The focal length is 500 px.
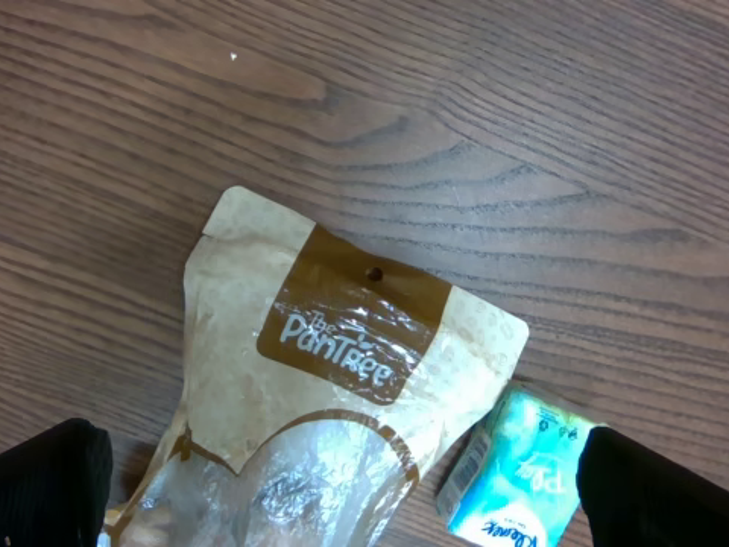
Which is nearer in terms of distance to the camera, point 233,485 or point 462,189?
point 233,485

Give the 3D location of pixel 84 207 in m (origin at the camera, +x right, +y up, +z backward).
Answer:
(-0.131, 0.031, -0.224)

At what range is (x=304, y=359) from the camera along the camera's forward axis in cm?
21.3

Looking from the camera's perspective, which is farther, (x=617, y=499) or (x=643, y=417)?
(x=643, y=417)

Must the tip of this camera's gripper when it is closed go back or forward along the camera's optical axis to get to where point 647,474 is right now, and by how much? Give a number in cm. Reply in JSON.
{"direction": "back", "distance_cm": 1.7}

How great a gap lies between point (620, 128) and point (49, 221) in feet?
0.891

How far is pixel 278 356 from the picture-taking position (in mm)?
209

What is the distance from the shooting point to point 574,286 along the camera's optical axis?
0.244 meters

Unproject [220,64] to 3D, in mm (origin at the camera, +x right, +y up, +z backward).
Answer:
(-65, 95, -220)

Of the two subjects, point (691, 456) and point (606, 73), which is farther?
point (691, 456)

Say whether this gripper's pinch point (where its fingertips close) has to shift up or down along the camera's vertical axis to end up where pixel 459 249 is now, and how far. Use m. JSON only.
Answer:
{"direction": "up", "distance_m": 0.045}

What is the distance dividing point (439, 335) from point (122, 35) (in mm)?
196

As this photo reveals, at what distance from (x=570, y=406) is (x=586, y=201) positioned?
0.102 m

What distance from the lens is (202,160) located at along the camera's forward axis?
0.737ft

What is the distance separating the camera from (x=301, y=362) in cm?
21.3

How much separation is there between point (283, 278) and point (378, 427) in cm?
8.2

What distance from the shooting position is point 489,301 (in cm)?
24.2

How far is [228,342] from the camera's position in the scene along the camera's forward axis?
203 mm

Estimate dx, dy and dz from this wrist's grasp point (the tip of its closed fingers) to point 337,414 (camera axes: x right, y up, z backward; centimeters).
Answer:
(-0.6, -2.9, -12.7)

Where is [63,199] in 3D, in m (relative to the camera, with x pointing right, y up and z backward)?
(-0.141, 0.034, -0.223)

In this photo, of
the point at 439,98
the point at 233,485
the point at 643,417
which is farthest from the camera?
the point at 643,417

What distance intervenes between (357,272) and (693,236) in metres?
0.165

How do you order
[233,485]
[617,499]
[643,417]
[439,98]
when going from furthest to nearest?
[643,417]
[439,98]
[233,485]
[617,499]

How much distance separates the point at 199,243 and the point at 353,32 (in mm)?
118

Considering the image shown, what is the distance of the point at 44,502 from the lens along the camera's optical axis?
0.077 meters

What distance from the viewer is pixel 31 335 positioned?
22.9 cm

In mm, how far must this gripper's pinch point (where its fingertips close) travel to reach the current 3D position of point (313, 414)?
129
